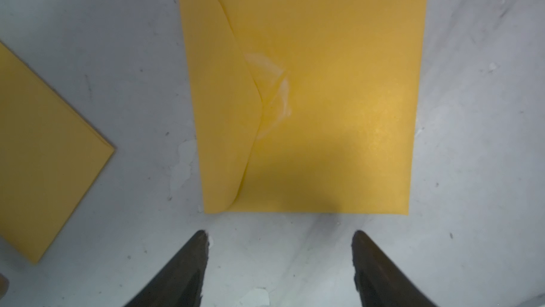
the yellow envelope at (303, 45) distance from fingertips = 0.09 meters
